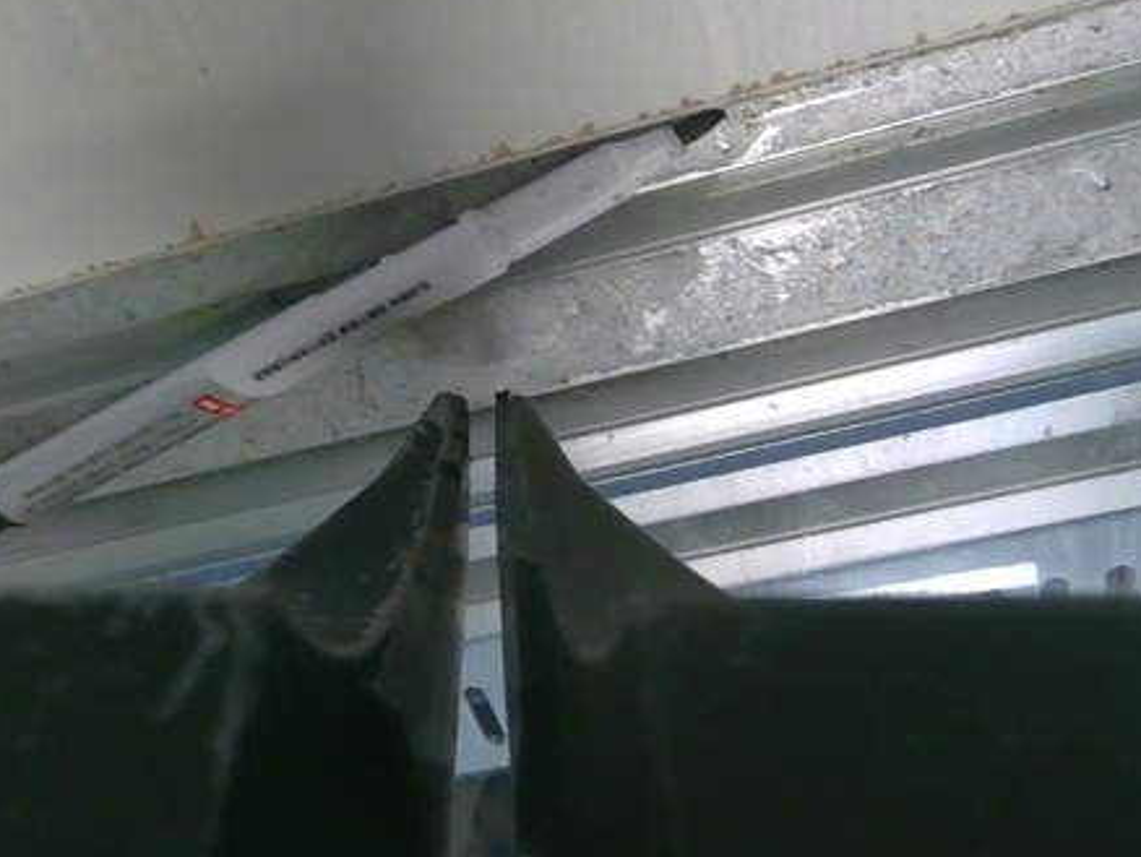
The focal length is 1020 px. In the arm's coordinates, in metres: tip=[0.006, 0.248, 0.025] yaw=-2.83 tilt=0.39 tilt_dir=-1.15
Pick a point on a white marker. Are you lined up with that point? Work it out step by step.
White marker: at (329, 324)
Going straight down, the gripper lands at: (488, 379)
Gap right in the picture ~ -0.023 m
Gap up in the picture ~ 0.015 m
Picture right, in the arm's axes = (cos(yaw), sin(yaw)) = (cos(-2.83), sin(-2.83)) = (-0.952, -0.307)
Picture up, in the arm's axes = (-sin(yaw), cos(yaw)) = (0.307, -0.952)
Move = gap right * picture right + gap up * picture up = -0.023 * (-0.952, -0.307) + 0.015 * (0.307, -0.952) = (0.027, -0.007) m
Target = tip + move = (0.006, 0.248) + (0.027, -0.007) = (0.033, 0.241) m
Distance to move = sqrt(0.027**2 + (-0.007)**2) = 0.028 m
Lined up (within 0.02 m)? 0.028 >= 0.02, so no
